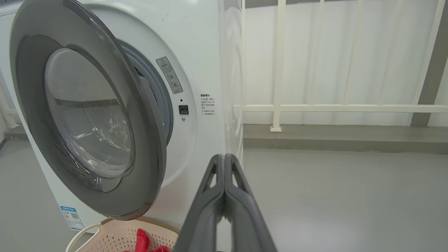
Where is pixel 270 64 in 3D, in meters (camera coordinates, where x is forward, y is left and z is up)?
(1.251, -0.271, 0.368)

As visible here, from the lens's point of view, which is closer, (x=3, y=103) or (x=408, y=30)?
(x=408, y=30)

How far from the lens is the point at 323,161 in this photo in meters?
1.113

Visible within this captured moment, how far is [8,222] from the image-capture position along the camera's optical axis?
2.514 ft

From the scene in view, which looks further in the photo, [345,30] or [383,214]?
[345,30]

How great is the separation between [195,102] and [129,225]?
0.426 m

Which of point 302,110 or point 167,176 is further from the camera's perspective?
point 302,110

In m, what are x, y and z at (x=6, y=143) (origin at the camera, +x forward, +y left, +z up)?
(1.488, 1.708, -0.137)

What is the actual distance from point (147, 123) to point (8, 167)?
5.082 feet

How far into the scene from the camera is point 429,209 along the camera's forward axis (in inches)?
28.90

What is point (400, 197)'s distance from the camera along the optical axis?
81.2 cm

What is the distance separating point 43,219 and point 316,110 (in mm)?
1434

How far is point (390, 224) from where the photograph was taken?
69.3 centimetres

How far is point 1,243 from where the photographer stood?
66.6 centimetres

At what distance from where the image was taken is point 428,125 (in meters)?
1.291

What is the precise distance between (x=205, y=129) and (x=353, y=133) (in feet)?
3.858

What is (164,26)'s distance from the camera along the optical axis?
39.8cm
